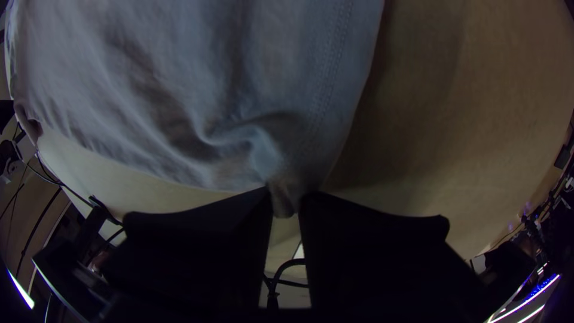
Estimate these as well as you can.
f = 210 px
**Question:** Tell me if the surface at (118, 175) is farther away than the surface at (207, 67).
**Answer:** yes

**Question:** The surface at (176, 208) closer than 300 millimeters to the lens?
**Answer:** yes

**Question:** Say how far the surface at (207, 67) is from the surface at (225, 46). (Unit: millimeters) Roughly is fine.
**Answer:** 11

